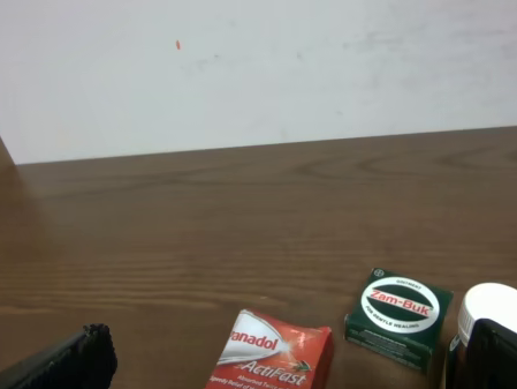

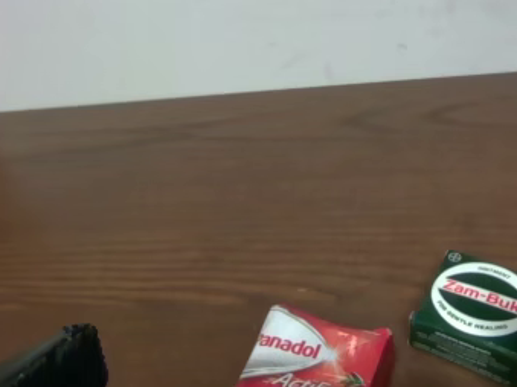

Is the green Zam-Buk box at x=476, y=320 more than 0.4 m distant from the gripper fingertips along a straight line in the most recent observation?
no

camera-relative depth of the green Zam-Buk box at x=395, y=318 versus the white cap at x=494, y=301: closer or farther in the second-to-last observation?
farther

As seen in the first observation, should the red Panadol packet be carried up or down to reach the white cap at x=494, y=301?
up

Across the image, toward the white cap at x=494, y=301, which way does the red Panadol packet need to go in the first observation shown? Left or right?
right

